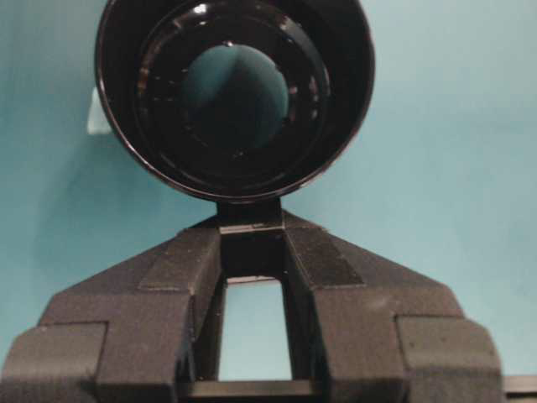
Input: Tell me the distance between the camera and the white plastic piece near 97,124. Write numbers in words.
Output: Nineteen centimetres.
